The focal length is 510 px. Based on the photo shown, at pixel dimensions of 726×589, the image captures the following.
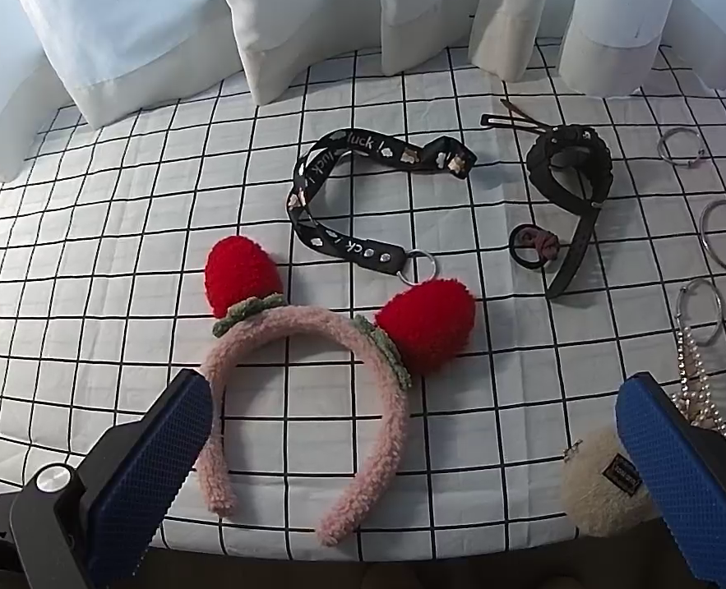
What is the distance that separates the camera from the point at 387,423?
11.89 inches

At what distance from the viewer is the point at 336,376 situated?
344 millimetres

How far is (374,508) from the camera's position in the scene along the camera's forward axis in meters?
0.306

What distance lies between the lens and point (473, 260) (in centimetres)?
36.2

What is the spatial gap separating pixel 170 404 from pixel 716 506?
0.345 feet

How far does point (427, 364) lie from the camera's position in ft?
1.041

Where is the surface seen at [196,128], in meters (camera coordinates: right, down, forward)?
(-0.165, -0.156, 0.453)

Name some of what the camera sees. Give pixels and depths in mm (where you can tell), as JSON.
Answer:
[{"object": "black lanyard", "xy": [299, 203], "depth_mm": 387}, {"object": "pink fluffy headband", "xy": [304, 322], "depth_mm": 331}, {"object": "small hair tie", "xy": [533, 247]}, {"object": "black watch", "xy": [567, 163], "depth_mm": 369}, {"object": "white checked cloth", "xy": [102, 209], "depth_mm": 433}]

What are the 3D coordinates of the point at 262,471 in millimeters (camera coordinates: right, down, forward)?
(-69, 121, 325)

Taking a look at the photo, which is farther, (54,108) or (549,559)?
(549,559)

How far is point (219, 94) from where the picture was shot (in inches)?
18.51

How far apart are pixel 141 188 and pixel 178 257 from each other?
0.310ft

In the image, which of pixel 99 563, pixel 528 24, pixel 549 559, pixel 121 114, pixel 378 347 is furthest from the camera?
pixel 549 559

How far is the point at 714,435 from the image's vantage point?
0.077 meters

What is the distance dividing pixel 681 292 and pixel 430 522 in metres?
0.244

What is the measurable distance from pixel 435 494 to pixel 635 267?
0.220 metres

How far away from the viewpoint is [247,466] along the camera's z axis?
12.90 inches

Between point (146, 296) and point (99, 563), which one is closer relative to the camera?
point (99, 563)
